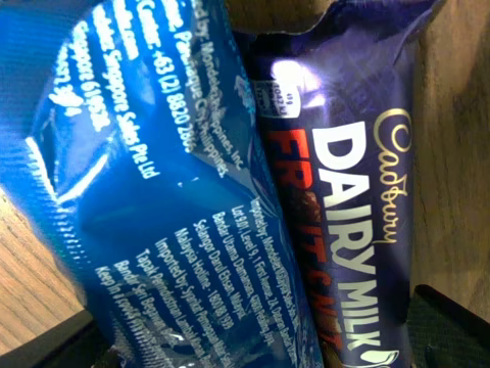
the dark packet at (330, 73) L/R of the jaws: right
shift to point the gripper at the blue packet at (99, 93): 0.9 in left, then 2.5 in up
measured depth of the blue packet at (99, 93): 1.8 in
